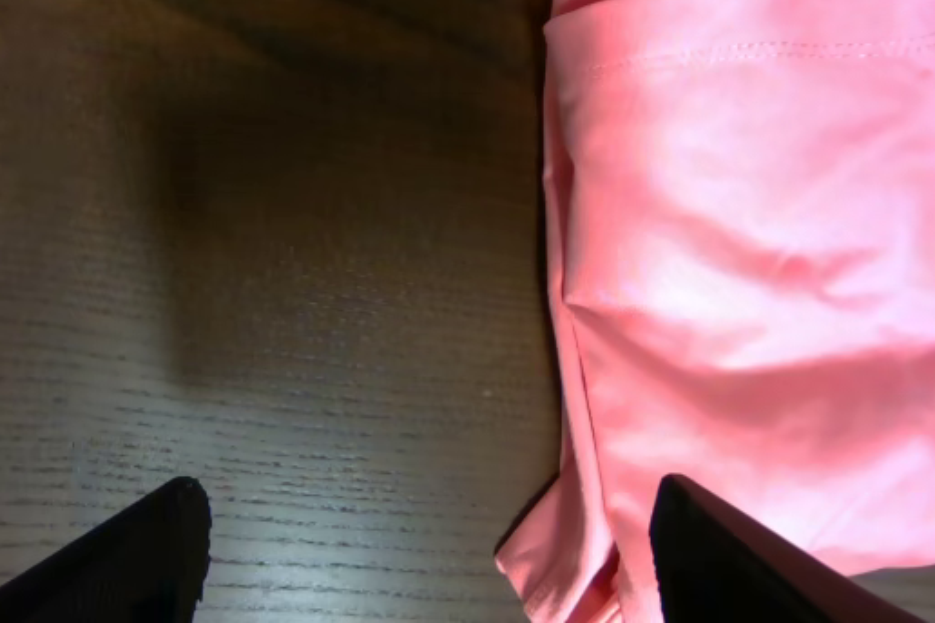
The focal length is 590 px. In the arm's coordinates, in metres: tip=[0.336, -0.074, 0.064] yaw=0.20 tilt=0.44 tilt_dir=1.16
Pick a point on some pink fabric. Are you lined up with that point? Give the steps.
Pink fabric: pixel (771, 104)
Spot straight below the gripper: (348, 390)
Gap right in the image ≈ 0.105 m
Gap up in the image ≈ 0.079 m
Image right, in the arm's axes = (cos(yaw), sin(yaw)) = (cos(0.20), sin(0.20)) = (0.980, 0.199)
Image up, in the arm's axes = (-sin(yaw), cos(yaw)) = (-0.199, 0.980)
Move = gap right · image right + gap up · image up = 0.105 · (0.980, 0.199) + 0.079 · (-0.199, 0.980) = (0.087, 0.098) m
Goal = tip + move = (0.336, -0.074) + (0.087, 0.098) = (0.423, 0.024) m
Length of the move = √(0.087² + 0.098²) = 0.131 m
Lined up (within 0.02 m)? 0.131 ≥ 0.02, so no
